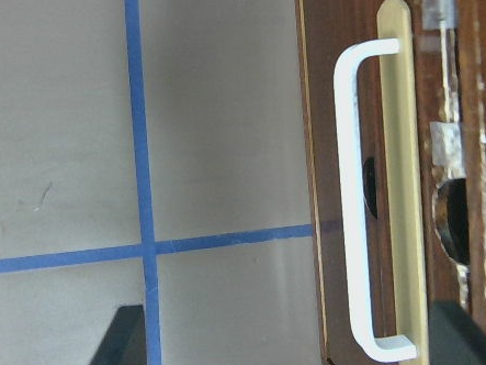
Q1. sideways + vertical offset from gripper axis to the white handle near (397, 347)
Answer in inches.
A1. Aligning the claw with the white handle near (397, 347) in the end effector's frame takes 2.5 inches to the right and 2.4 inches down.

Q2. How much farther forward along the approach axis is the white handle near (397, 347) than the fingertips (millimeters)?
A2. Close to 90 millimeters.

